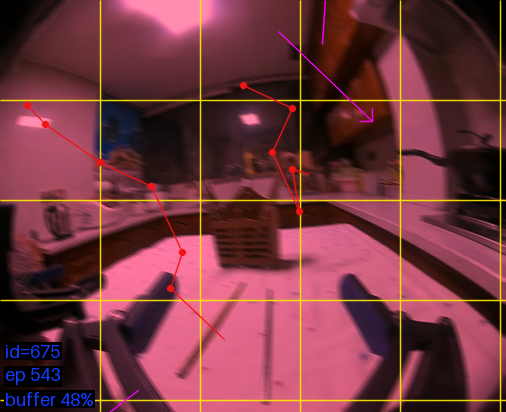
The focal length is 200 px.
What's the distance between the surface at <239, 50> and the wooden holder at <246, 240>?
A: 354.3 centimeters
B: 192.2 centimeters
B
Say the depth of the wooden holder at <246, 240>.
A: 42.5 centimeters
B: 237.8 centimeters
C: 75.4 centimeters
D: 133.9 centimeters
A
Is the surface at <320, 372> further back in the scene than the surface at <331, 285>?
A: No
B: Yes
A
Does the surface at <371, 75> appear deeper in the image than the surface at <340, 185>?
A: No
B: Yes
A
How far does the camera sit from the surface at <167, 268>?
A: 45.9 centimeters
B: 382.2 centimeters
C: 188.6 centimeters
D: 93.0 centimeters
A
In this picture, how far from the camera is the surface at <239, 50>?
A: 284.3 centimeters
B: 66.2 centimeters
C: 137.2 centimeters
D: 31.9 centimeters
C
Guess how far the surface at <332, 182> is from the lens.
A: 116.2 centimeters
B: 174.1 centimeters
B
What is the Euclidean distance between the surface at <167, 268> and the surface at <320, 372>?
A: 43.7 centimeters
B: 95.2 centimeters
A
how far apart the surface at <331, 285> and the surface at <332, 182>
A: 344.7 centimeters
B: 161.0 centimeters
B
